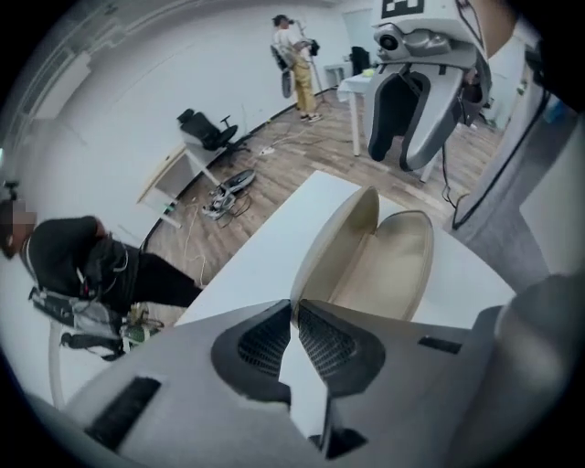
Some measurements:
Locate a white tabletop and estimate the distance from the camera (cm). Format: JSON Answer: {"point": [260, 266], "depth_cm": 20}
From the camera's point of view, is point (x=228, y=221) or point (x=190, y=159) farther away? Format: JSON Answer: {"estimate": "point (x=190, y=159)"}
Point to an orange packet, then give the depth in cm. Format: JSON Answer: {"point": null, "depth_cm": null}
